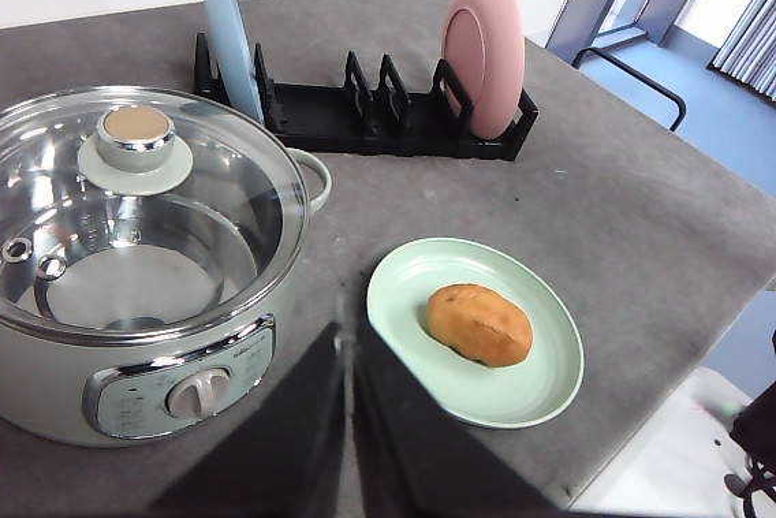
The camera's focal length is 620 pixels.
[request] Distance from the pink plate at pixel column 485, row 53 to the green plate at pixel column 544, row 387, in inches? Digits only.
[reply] 14.2
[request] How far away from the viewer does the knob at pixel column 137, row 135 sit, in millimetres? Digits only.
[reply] 384
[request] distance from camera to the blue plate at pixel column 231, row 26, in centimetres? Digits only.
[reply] 60.1
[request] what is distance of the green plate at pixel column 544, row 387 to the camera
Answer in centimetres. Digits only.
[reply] 55.5
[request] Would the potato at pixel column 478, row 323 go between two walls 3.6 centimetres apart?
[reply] nope
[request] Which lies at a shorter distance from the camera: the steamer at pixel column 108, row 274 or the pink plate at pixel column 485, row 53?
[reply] steamer
